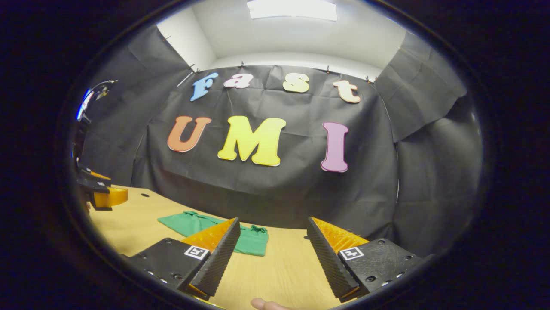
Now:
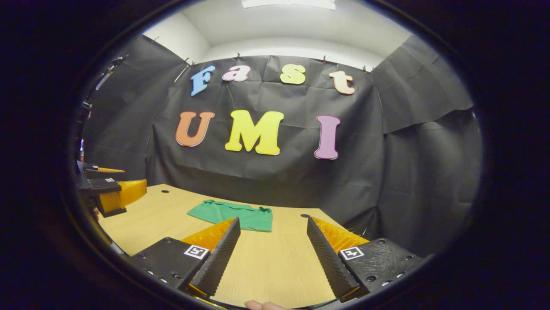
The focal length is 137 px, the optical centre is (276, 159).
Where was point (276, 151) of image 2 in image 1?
[276, 162]
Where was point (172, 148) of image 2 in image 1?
[162, 152]
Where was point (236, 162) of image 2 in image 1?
[228, 173]
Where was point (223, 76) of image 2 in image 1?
[225, 83]
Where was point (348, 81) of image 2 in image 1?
[352, 90]
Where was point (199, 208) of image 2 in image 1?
[175, 217]
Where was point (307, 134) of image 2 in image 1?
[311, 143]
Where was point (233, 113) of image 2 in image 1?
[230, 119]
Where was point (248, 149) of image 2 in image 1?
[244, 158]
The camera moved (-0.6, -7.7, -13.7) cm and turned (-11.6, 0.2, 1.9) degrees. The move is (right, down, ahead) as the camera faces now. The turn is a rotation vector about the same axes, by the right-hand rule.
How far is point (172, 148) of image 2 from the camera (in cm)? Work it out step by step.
Match in image 1: (162, 152)
Lens distortion: too large to triangulate
Depth by eye ~ 80.0 cm
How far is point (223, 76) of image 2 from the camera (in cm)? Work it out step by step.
Match in image 1: (225, 83)
Lens distortion: too large to triangulate
Depth by eye ~ 90.1 cm
